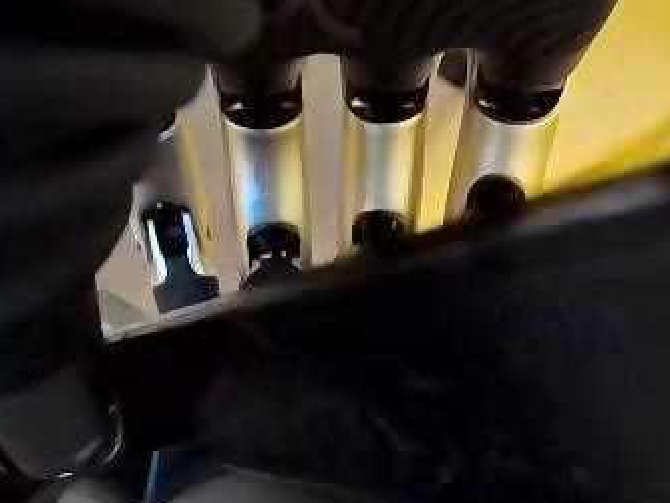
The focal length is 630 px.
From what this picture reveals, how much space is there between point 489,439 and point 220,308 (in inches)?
1.78

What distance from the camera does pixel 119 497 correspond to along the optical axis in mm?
129

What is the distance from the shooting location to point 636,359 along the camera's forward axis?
67 millimetres

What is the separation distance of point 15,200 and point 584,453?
0.225 ft

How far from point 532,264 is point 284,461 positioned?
0.06 metres

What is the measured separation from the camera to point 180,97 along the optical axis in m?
0.07

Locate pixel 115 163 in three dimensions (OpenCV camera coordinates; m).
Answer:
(-0.022, -0.009, 0.067)

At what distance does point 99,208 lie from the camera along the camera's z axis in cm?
7.0

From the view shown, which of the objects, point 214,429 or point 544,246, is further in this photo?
point 214,429

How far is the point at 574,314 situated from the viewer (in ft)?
0.23

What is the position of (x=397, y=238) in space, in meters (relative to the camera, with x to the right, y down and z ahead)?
(0.013, -0.003, 0.138)

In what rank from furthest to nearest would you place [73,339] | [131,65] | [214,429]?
[214,429] → [73,339] → [131,65]

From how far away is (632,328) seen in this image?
0.07 m

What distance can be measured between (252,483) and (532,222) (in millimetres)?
78

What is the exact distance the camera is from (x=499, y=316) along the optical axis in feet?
0.25

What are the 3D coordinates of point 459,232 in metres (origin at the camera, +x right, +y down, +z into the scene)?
(0.015, -0.002, 0.076)

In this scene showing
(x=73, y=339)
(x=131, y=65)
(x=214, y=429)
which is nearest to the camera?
(x=131, y=65)

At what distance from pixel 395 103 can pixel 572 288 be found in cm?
6.6

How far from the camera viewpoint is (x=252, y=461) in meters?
0.11

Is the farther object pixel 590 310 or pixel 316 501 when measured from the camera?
pixel 316 501

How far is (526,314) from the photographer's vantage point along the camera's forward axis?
0.239ft

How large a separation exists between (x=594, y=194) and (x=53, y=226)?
5.8 cm
